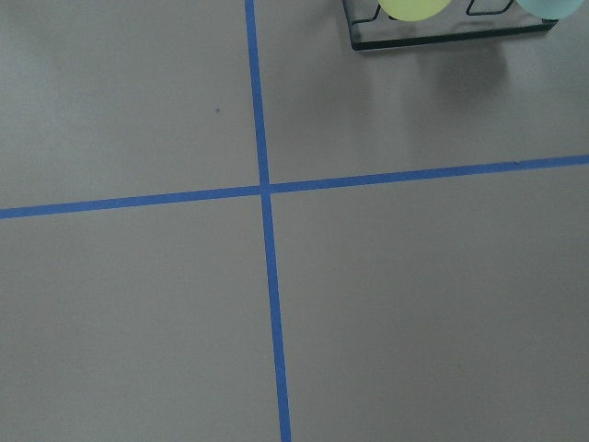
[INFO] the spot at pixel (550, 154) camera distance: 46.1 centimeters.
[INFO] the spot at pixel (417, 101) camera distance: 47.1 centimeters.
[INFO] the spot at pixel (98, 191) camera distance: 46.1 centimeters.
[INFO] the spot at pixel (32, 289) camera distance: 44.5 centimeters.
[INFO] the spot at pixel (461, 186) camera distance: 45.6 centimeters.
